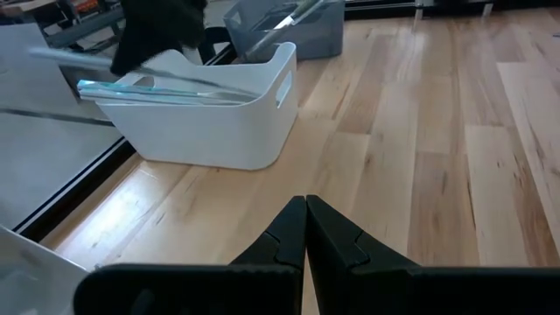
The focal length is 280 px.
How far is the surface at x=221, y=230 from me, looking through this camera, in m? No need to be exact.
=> Approximately 0.24 m
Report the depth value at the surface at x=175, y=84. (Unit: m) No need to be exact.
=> Approximately 0.38 m
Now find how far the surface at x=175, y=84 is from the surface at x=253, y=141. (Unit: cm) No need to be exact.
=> Approximately 19 cm
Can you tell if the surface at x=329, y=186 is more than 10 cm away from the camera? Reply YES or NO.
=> YES
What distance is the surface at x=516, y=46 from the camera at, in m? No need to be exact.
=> Approximately 0.38 m
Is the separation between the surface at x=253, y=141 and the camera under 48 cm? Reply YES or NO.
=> YES
